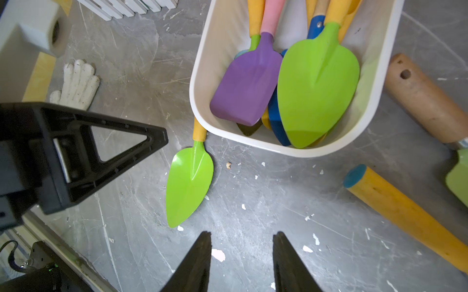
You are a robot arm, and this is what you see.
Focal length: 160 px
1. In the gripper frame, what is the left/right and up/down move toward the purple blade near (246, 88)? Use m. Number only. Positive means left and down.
[-0.009, -0.060]
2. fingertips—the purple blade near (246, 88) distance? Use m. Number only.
0.144
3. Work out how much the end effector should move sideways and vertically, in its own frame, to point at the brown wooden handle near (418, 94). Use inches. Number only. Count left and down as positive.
[-5.8, -2.5]
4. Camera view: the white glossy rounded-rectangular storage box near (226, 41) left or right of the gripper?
left
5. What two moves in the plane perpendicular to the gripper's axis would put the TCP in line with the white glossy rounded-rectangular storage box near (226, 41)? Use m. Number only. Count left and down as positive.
[0.014, -0.105]
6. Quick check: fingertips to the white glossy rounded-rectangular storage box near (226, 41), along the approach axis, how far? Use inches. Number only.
6.7
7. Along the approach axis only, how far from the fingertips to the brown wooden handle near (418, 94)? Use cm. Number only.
7.6
